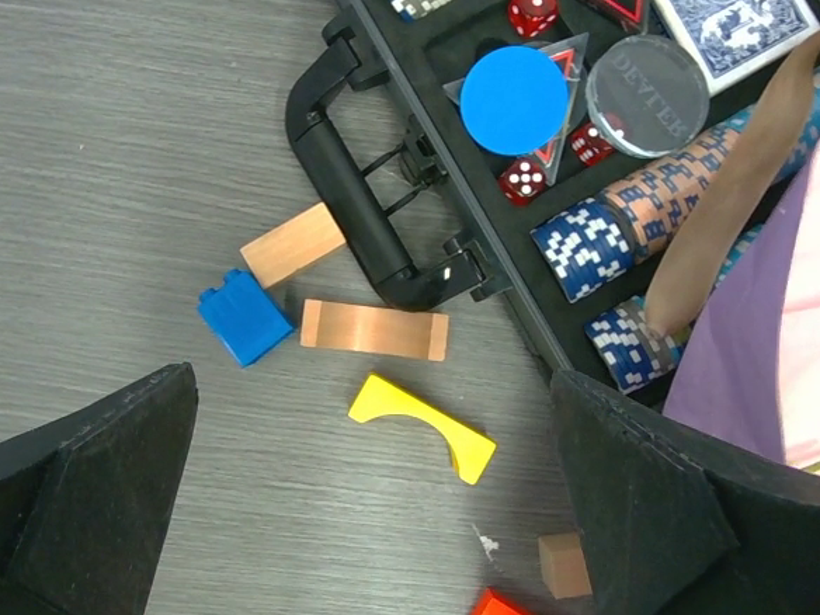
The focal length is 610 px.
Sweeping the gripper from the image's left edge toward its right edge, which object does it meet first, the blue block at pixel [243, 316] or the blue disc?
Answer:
the blue block
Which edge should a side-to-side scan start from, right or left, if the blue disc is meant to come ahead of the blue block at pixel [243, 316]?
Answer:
right
